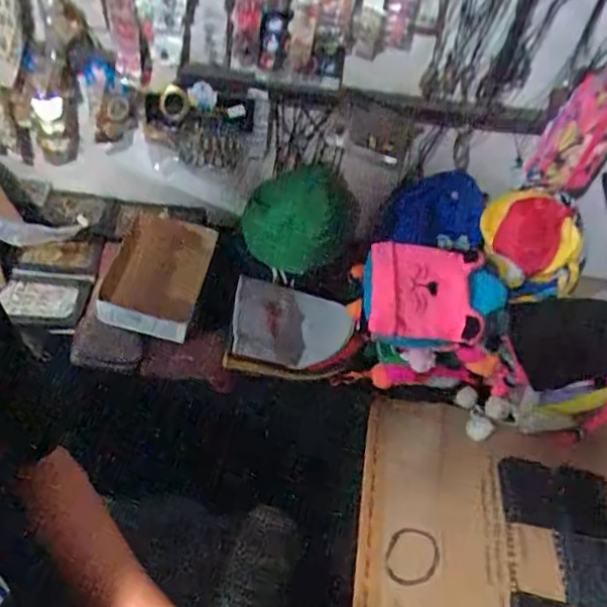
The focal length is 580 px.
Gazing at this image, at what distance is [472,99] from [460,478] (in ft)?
2.228

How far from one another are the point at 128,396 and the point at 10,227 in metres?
0.390

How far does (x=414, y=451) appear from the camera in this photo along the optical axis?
1016 mm

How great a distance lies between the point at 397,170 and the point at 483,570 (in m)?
0.715

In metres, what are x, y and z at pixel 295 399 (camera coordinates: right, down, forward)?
(-0.013, 0.172, 1.036)

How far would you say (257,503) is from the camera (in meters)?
0.985

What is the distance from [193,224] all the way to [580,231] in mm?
767

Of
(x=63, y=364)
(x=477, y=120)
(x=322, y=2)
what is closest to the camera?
(x=322, y=2)

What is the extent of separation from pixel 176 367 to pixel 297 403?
22.4 cm

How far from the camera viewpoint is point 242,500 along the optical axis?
989mm

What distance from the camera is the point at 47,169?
1.212 meters

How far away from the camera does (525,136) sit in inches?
44.92

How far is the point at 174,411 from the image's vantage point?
1021 mm

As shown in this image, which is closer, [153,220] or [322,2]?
[322,2]

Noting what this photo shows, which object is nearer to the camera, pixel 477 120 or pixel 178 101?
pixel 178 101

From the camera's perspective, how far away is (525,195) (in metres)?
1.123

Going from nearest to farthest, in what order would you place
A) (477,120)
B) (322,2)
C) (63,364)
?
(322,2) → (63,364) → (477,120)

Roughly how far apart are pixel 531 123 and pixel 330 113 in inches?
14.94

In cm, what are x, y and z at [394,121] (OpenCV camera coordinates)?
(16.6, -33.1, 105.5)

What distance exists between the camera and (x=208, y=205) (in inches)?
48.02

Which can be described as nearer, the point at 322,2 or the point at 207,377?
the point at 322,2

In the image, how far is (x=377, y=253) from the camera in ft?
3.472

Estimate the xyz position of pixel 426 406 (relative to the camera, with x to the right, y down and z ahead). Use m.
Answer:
(0.220, 0.186, 1.044)
